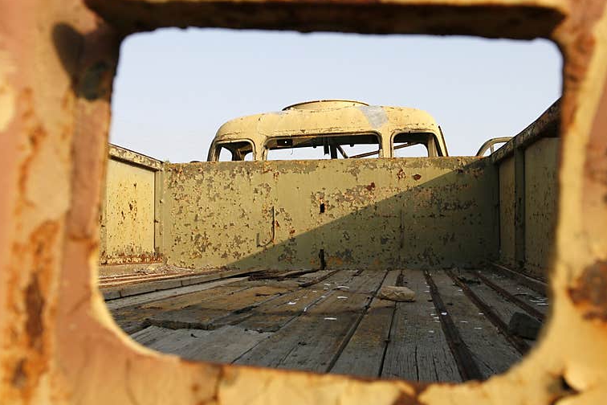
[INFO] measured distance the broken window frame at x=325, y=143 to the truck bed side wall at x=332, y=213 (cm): 95
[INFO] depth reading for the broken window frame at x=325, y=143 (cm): 456
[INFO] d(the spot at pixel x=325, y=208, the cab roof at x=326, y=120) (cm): 85
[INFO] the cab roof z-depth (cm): 435
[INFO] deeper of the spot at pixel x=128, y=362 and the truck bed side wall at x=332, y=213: truck bed side wall at x=332, y=213
